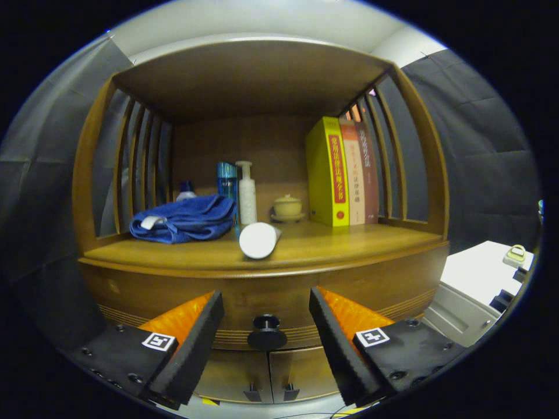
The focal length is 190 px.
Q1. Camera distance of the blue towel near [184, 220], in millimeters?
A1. 278

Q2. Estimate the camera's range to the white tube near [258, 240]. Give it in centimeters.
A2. 19.7

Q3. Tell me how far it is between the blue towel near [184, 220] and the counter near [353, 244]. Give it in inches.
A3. 10.0

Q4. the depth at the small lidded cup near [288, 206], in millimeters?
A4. 471

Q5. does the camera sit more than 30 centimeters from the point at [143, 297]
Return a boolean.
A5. false

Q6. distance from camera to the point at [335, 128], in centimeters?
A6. 38.6

